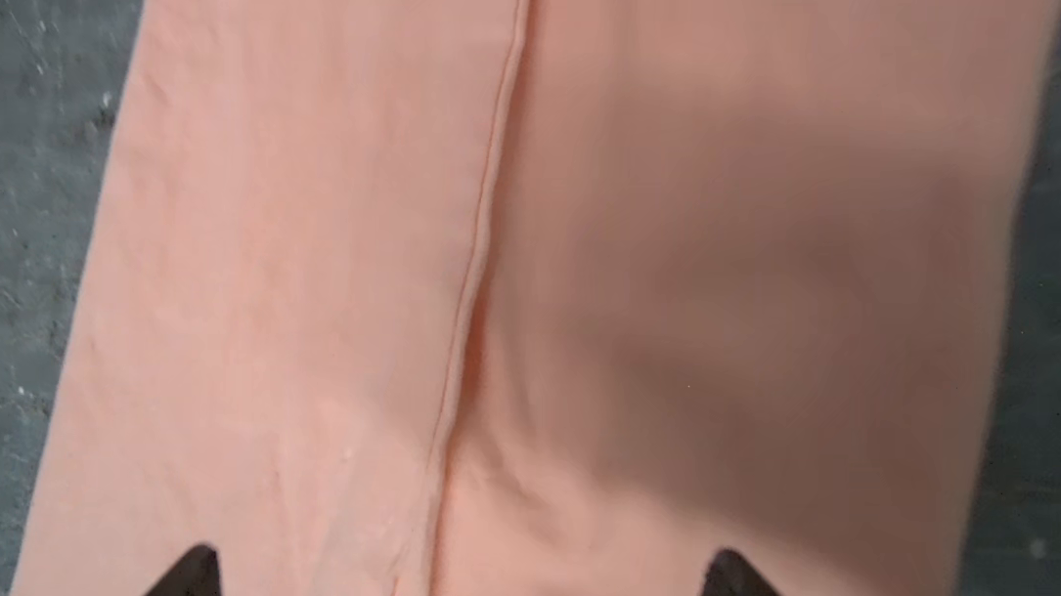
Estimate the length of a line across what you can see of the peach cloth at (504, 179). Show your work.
Actual span ≈ 24.2 cm
Edge pixels: (123, 106), (1005, 275)
Apparent span = sqrt((1005 - 123)^2 + (275 - 106)^2) = 898 px
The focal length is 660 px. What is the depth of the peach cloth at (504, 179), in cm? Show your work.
Depth = focal length * actual span / apparent span = 660 * 24.2 / 898 = 17.8 cm
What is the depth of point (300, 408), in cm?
18.4
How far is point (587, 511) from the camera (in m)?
0.158
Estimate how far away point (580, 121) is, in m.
0.166
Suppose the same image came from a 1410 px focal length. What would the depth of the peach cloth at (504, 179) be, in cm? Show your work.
Depth = focal length * actual span / apparent span = 1410 * 24.2 / 898 = 38.0 cm
